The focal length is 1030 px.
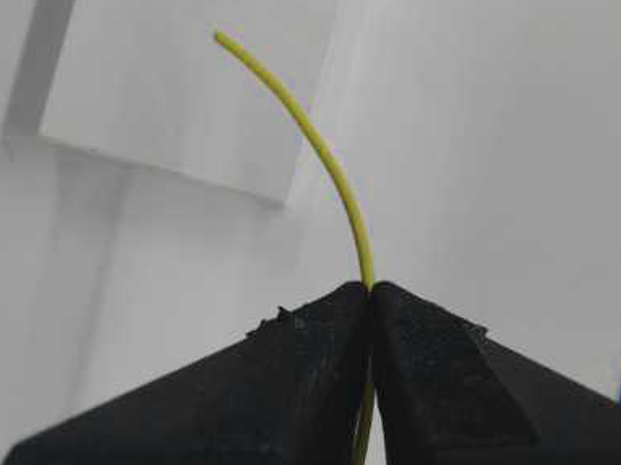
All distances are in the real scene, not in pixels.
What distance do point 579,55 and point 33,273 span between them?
13.8 centimetres

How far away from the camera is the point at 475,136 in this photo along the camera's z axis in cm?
24.6

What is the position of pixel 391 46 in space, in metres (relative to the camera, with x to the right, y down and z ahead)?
(0.019, -0.044, 0.245)

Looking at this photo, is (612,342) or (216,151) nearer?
(216,151)

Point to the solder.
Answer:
(315, 149)

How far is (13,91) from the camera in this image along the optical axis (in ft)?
0.777

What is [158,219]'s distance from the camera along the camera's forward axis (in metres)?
0.239

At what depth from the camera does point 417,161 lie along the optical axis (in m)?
0.246

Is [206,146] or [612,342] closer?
[206,146]

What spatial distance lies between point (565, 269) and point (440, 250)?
0.102ft

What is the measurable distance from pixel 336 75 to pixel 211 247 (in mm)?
49

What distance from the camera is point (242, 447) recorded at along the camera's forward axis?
7.5 centimetres

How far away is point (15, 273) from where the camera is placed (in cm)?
23.7

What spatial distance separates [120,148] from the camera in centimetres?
22.2

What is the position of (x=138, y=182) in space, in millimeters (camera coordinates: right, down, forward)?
(-39, -11, 239)

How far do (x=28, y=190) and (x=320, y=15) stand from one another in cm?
7.7

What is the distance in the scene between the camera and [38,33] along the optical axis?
23.7cm
